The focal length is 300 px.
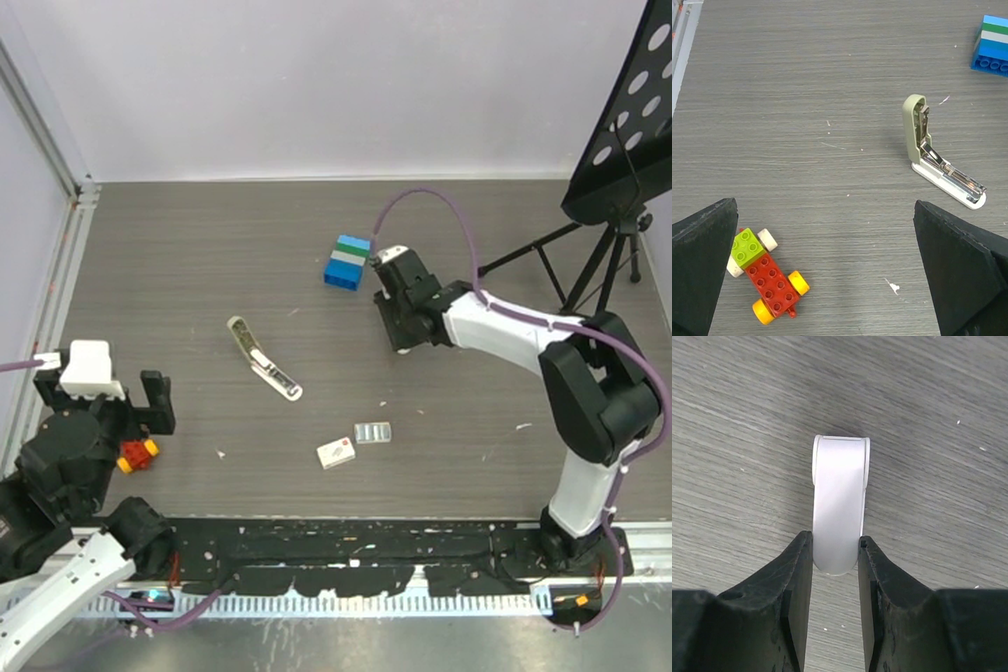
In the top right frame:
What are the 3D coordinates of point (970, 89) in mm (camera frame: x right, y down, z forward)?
(206, -125, 484)

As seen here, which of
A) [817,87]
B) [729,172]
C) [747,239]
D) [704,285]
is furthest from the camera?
[817,87]

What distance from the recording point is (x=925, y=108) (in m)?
0.34

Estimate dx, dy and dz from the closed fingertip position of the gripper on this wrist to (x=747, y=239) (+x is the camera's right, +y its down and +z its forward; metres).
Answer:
(-0.094, 0.060, 0.180)

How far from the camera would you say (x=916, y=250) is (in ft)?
1.23

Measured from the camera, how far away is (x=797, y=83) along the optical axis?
1.599 ft

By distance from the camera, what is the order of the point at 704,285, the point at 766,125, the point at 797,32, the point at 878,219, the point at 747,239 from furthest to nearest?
the point at 797,32
the point at 766,125
the point at 878,219
the point at 747,239
the point at 704,285

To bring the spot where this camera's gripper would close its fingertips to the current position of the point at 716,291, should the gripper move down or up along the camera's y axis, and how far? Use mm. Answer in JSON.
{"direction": "down", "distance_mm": 31}

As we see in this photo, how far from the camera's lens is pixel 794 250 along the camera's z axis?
0.37 m

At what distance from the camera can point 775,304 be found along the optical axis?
32.1 cm

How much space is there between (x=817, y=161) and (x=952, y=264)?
13.08 inches

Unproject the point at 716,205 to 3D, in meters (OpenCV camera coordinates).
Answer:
(-0.054, 0.016, 0.130)

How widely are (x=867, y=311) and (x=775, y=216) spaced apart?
16.2cm

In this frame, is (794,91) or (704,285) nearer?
(704,285)

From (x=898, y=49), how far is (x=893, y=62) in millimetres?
32

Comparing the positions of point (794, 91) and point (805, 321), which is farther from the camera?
point (794, 91)

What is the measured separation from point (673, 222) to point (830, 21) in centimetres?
42.6

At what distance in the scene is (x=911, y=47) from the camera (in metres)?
0.52

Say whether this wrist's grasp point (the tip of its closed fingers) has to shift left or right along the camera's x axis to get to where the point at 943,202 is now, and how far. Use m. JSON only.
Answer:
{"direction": "right", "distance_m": 0.145}

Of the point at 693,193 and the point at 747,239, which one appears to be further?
the point at 693,193

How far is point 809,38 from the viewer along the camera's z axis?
53.0cm

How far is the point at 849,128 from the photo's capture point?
45.1cm

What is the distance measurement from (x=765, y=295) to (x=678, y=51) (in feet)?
1.48

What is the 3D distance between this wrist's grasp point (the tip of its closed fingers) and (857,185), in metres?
0.27

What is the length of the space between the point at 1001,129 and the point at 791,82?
1.082 ft

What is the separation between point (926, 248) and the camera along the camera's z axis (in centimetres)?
13.2

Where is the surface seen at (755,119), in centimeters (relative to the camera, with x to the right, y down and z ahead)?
(-12.9, -7.3, 45.7)
